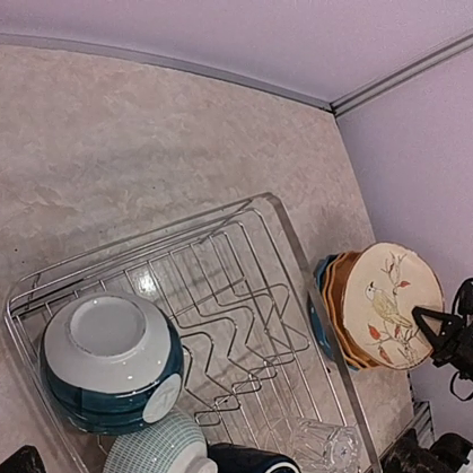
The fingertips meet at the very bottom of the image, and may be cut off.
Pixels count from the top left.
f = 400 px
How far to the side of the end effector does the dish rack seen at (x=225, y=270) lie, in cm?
Just about 2.0 centimeters to the right.

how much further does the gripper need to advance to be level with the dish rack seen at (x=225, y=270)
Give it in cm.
I'd say 38.9 centimeters.

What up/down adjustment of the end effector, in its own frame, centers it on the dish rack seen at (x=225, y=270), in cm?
Move 13.2 centimeters down.

